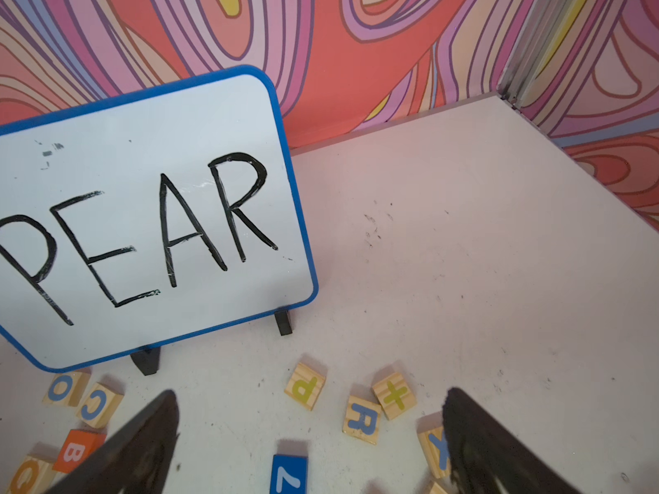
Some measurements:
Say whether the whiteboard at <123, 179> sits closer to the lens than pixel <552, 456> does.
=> yep
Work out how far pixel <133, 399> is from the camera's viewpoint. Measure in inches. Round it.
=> 11 inches or so.
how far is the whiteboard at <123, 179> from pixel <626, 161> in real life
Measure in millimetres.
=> Approximately 625 millimetres.
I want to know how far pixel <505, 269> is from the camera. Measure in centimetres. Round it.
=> I'd say 34 centimetres.
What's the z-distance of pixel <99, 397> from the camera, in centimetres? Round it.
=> Estimated at 27 centimetres.
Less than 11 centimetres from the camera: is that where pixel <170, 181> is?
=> nope
